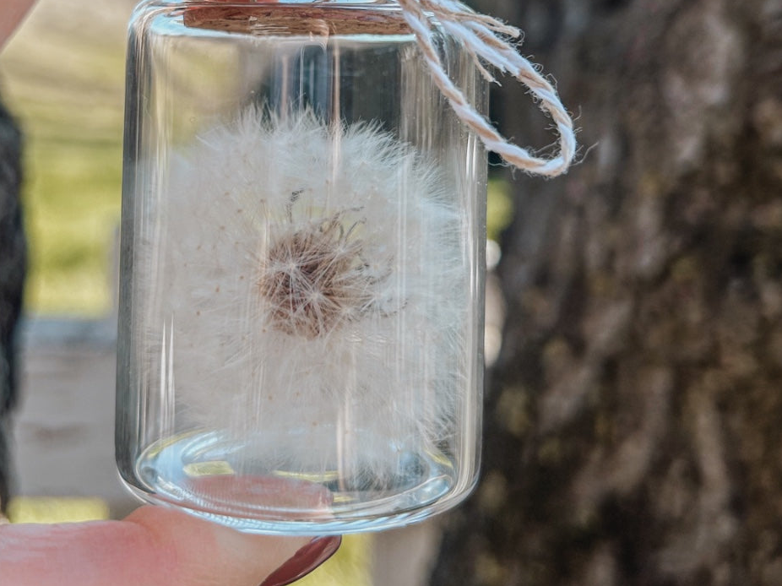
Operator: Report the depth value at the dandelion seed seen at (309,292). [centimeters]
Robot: 16.9 cm, roughly.
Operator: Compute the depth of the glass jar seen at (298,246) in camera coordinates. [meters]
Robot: Roughly 0.169 m from the viewpoint.
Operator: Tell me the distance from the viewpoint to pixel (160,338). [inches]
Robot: 7.1 in from the camera.
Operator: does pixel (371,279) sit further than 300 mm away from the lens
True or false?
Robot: False
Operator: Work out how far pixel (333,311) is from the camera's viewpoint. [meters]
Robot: About 0.170 m from the camera.
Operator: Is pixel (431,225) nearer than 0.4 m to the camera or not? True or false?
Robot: True
